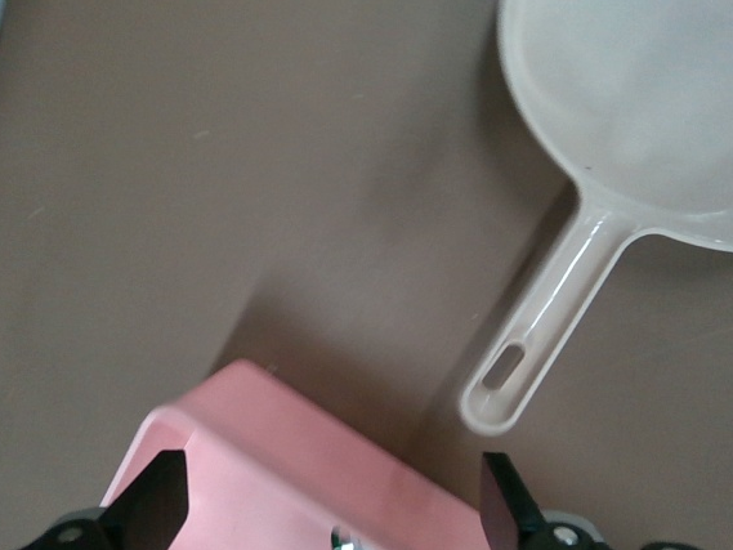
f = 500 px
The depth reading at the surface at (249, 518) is 15.0 inches.
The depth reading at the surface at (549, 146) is 11.4 inches.
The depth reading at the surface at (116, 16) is 12.6 inches.
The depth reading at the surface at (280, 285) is 13.4 inches.
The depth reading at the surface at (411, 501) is 12.8 inches.
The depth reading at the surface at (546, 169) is 11.8 inches.
